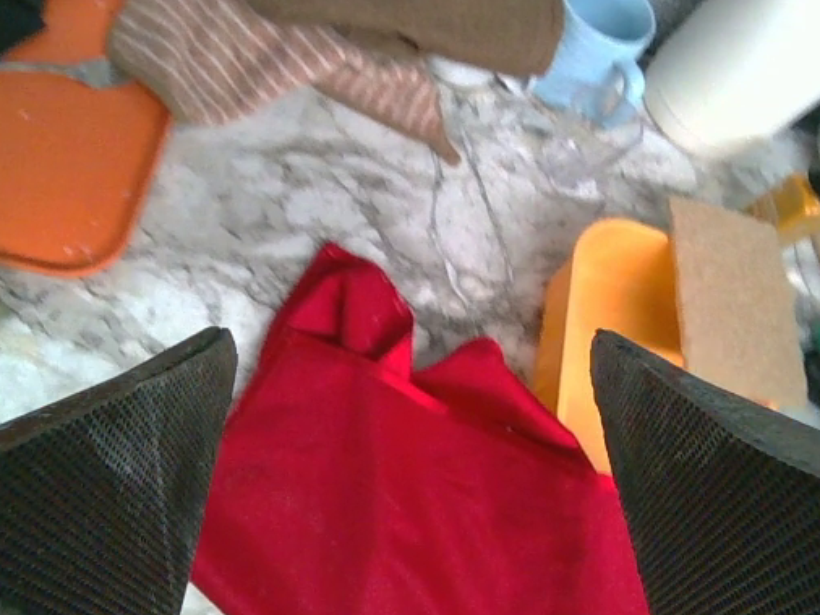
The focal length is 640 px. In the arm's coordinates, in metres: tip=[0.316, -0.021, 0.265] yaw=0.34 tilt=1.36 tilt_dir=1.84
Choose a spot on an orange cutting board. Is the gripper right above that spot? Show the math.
Orange cutting board: pixel (33, 180)
Going straight down, the gripper lands at: (268, 486)
Error right in the image ≈ -0.164 m
Error up in the image ≈ 0.178 m
Image right, in the arm's axes = (cos(yaw), sin(yaw)) = (cos(0.34), sin(0.34)) = (0.943, 0.333)
Image up, in the arm's axes = (-sin(yaw), cos(yaw)) = (-0.333, 0.943)
Move = error right × image right + error up × image up = -0.164 × (0.943, 0.333) + 0.178 × (-0.333, 0.943) = (-0.214, 0.113) m
New position = tip + move = (0.316, -0.021) + (-0.214, 0.113) = (0.102, 0.092) m
Distance to move = √((-0.214)² + 0.113²) = 0.242 m
Lined up (within 0.02 m)? 0.242 ≥ 0.02, so no
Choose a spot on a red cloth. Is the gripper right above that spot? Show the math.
Red cloth: pixel (401, 510)
Going straight down, the gripper lands at: (268, 486)
Error right in the image ≈ 0.074 m
Error up in the image ≈ -0.012 m
Image right, in the arm's axes = (cos(yaw), sin(yaw)) = (cos(0.34), sin(0.34)) = (0.943, 0.333)
Image up, in the arm's axes = (-sin(yaw), cos(yaw)) = (-0.333, 0.943)
Move = error right × image right + error up × image up = 0.074 × (0.943, 0.333) + (-0.012) × (-0.333, 0.943) = (0.074, 0.013) m
New position = tip + move = (0.316, -0.021) + (0.074, 0.013) = (0.390, -0.008) m
Distance to move = √(0.074² + 0.013²) = 0.075 m
Lined up (within 0.02 m)? 0.075 ≥ 0.02, so no
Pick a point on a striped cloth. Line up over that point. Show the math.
Striped cloth: pixel (187, 34)
Going straight down, the gripper lands at: (268, 486)
Error right in the image ≈ -0.091 m
Error up in the image ≈ 0.304 m
Image right, in the arm's axes = (cos(yaw), sin(yaw)) = (cos(0.34), sin(0.34)) = (0.943, 0.333)
Image up, in the arm's axes = (-sin(yaw), cos(yaw)) = (-0.333, 0.943)
Move = error right × image right + error up × image up = -0.091 × (0.943, 0.333) + 0.304 × (-0.333, 0.943) = (-0.187, 0.256) m
New position = tip + move = (0.316, -0.021) + (-0.187, 0.256) = (0.129, 0.235) m
Distance to move = √((-0.187)² + 0.256²) = 0.317 m
Lined up before the move (within 0.02 m)? 0.317 ≥ 0.02, so no
